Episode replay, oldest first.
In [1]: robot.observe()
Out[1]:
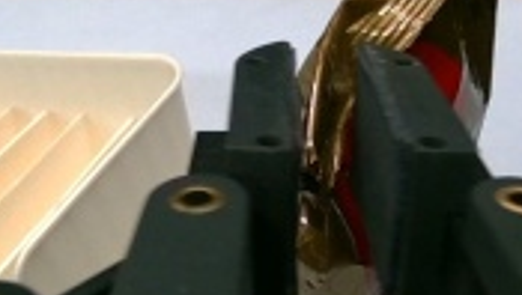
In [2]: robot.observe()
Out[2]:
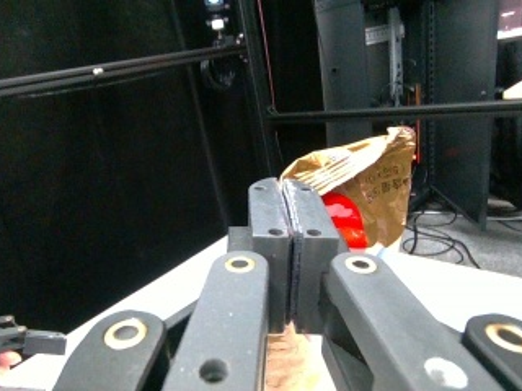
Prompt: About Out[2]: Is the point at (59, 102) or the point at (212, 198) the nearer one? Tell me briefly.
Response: It's the point at (59, 102).

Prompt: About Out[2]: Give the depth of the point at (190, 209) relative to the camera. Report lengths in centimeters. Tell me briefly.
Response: It's 134.3 cm away.

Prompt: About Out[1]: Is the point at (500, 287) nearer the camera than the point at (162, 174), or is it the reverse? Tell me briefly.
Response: The point at (500, 287) is nearer the lens.

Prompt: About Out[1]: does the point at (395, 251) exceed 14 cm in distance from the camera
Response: No

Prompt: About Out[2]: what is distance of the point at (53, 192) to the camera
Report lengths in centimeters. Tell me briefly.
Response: I'd estimate 98.4 cm.

